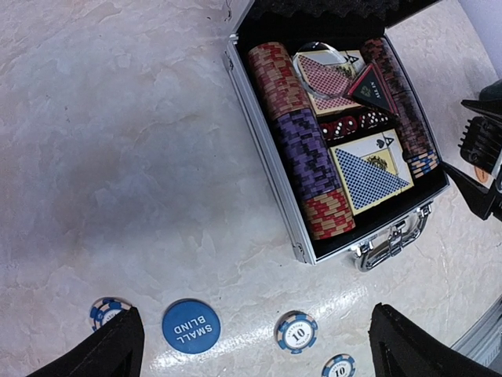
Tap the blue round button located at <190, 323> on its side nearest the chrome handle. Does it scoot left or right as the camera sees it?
left
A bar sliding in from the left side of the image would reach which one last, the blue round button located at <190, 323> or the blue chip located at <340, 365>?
the blue chip
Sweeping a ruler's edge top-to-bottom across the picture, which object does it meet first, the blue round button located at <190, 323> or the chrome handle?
the chrome handle
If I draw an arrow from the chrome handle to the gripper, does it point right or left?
left
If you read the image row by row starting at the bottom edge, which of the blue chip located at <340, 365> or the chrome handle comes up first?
the blue chip
